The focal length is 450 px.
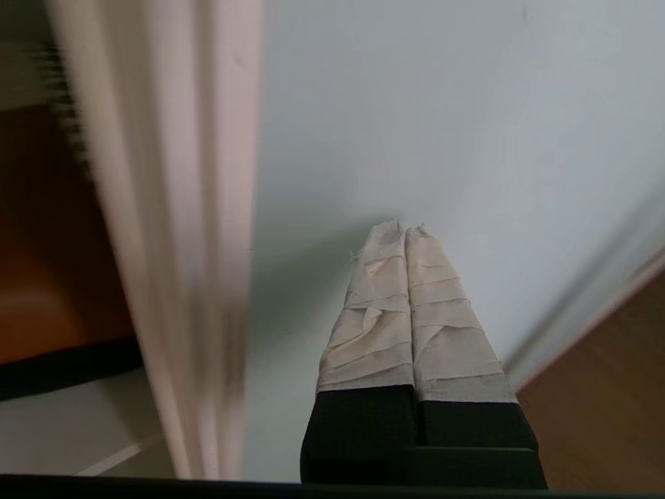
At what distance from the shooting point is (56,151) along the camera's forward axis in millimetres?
366

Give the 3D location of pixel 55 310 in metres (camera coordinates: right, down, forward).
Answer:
(-0.171, 0.038, 0.284)

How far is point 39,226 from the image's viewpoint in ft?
0.996

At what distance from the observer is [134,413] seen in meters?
0.361

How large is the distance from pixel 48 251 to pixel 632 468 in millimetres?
1229

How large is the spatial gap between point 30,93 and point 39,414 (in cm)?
28.5

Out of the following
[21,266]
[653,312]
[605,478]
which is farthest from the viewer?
[653,312]

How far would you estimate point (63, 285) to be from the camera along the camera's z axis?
0.937ft

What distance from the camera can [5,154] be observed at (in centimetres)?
35.5

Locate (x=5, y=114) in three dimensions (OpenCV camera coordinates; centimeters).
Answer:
(-28.1, -11.6, 39.9)

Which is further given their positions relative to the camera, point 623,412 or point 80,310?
point 623,412

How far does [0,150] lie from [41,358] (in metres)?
0.175

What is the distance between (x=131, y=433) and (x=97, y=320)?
109mm

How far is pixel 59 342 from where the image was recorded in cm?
29.2

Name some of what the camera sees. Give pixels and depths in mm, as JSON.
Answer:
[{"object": "bag", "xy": [2, 291], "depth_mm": 267}]

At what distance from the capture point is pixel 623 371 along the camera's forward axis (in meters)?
1.179

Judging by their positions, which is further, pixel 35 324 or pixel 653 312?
pixel 653 312

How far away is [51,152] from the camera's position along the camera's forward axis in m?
0.363
